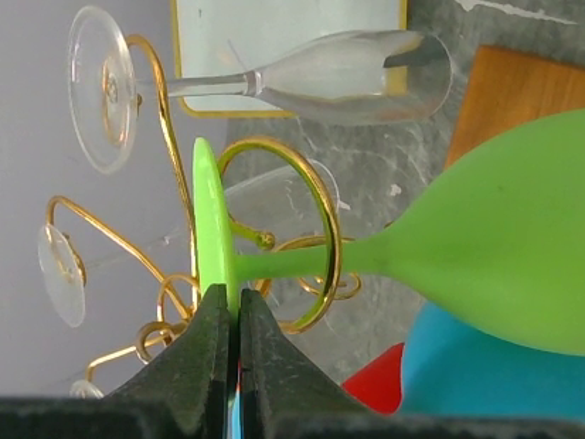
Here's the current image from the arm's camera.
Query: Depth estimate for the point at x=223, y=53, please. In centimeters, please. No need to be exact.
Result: 51 cm.
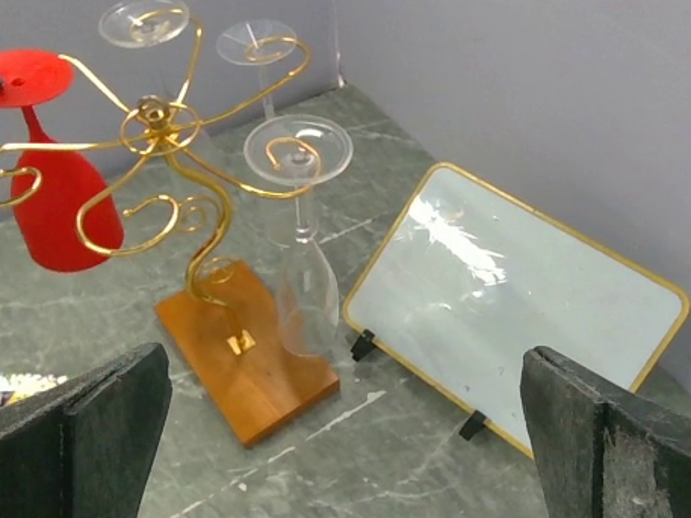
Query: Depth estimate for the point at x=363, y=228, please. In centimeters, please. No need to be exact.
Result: 79 cm.
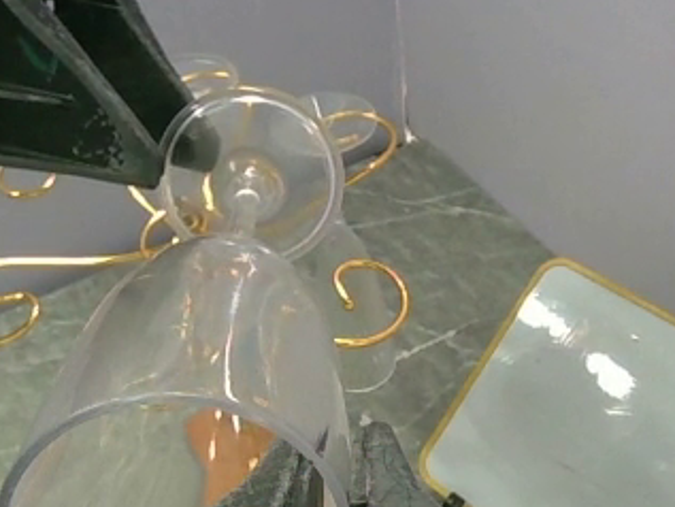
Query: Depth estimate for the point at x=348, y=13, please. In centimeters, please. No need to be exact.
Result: 93 cm.
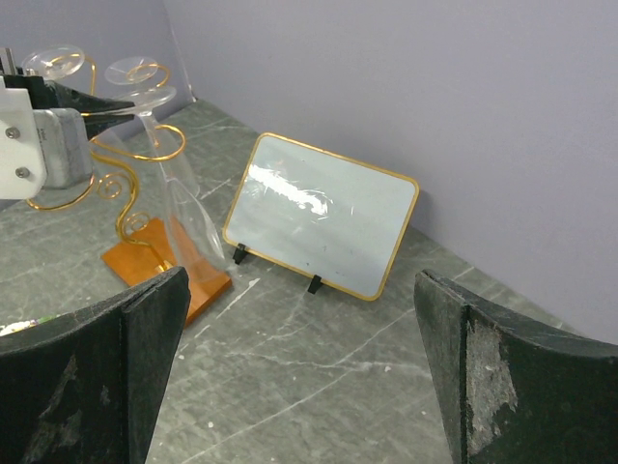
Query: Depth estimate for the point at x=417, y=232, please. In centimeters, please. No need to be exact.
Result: 73 cm.
